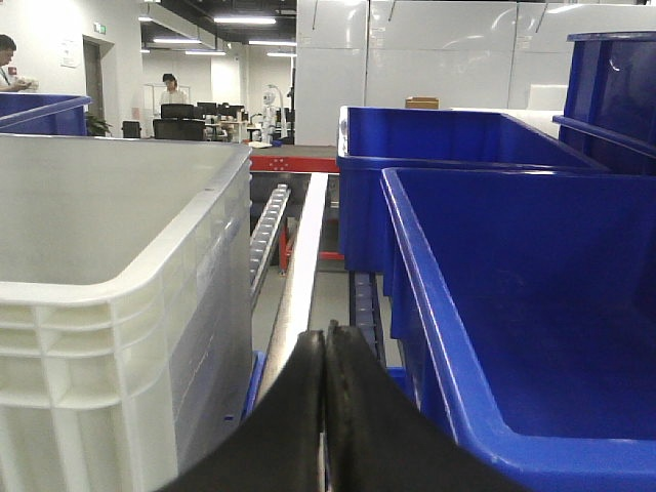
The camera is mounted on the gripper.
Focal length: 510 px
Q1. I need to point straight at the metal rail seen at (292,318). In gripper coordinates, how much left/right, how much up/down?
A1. Left: 3.3 cm; down: 21.3 cm.

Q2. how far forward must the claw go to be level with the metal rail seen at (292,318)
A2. Approximately 36.9 cm.

